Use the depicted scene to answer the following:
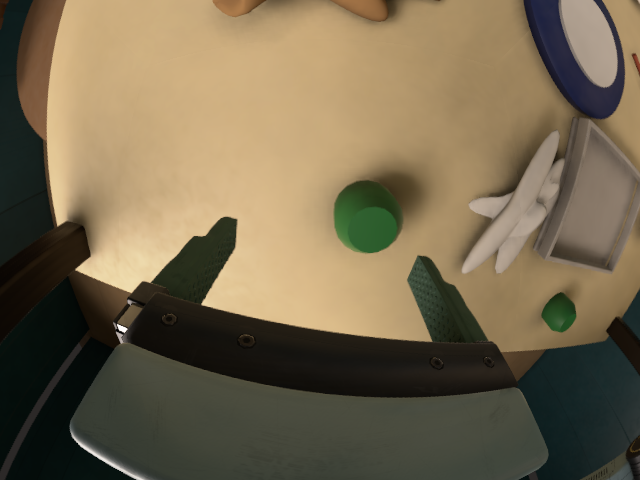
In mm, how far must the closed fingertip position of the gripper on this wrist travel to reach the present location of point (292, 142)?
135

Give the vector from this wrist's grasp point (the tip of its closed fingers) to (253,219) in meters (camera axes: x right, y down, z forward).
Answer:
(-0.077, -0.029, 0.120)

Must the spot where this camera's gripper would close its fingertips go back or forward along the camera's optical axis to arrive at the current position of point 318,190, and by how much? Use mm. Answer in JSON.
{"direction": "forward", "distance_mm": 105}

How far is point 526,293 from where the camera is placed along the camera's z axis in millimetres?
316

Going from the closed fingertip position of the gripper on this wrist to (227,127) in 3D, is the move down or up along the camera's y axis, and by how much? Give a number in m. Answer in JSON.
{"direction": "up", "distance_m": 0.119}

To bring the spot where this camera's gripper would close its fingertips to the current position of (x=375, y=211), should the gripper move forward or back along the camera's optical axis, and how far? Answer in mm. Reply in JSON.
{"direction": "forward", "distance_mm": 58}

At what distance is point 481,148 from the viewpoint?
0.748ft

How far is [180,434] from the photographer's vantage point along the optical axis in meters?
0.031

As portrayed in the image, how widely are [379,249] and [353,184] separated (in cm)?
6.9

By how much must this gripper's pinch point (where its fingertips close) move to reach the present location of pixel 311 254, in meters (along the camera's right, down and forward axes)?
(-0.014, 0.010, 0.138)

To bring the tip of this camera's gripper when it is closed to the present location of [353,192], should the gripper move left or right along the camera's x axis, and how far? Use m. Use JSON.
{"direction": "right", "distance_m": 0.025}

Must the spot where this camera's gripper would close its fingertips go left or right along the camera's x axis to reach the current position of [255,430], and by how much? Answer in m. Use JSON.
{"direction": "left", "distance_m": 0.016}

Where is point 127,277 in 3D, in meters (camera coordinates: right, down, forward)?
(-0.301, 0.059, 0.319)

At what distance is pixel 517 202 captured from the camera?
0.224m

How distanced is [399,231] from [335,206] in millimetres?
66

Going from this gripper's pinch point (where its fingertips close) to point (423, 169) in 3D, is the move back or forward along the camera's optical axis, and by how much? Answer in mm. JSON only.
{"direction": "forward", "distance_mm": 90}

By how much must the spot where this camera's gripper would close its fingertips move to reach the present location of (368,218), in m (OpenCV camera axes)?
(0.036, -0.025, 0.061)

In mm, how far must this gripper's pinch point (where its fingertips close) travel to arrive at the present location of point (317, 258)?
141

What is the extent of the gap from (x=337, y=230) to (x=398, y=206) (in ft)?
0.198

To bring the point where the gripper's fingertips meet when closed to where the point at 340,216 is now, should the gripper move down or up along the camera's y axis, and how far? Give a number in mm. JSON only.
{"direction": "up", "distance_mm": 28}
